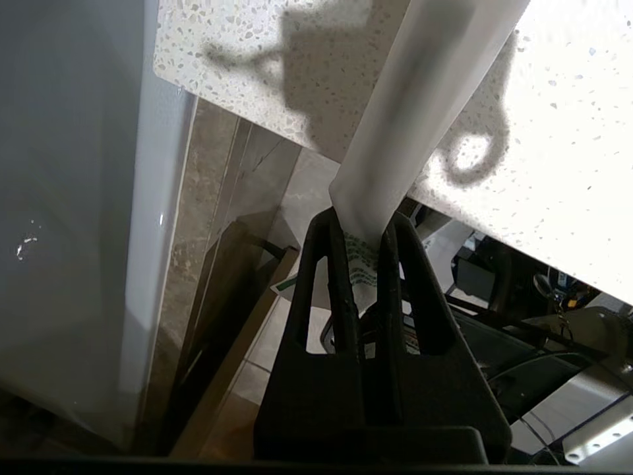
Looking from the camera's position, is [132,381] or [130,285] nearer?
[130,285]

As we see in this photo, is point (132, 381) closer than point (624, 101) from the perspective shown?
No

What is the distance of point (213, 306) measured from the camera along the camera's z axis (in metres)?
0.968

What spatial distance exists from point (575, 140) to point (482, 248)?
78.4 centimetres

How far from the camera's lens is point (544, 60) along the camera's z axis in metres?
0.216

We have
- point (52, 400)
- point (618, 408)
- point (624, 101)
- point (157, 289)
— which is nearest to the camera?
point (624, 101)

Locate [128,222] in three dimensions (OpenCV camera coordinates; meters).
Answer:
(-0.309, -0.024, 0.716)

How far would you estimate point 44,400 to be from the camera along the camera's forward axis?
3.559ft

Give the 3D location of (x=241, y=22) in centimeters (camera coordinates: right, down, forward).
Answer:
(-4.3, -12.3, 24.9)

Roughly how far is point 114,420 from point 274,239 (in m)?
0.636

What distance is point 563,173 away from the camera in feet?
0.800

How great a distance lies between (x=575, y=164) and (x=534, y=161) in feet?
0.071

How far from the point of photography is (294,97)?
265mm

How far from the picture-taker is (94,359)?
3.168 ft

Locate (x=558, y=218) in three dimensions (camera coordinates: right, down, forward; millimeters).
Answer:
(148, -11, 259)

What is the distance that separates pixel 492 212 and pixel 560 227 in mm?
42

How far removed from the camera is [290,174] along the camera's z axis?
118.0cm

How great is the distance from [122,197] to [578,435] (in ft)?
2.298

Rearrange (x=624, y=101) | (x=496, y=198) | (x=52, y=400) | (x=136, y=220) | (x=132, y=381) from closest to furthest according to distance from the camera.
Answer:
1. (x=624, y=101)
2. (x=496, y=198)
3. (x=136, y=220)
4. (x=132, y=381)
5. (x=52, y=400)

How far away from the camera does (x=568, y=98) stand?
223 mm

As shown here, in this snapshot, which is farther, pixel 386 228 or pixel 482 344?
pixel 482 344

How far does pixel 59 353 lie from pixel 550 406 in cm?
101.5

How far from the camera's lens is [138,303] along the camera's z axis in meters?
0.782
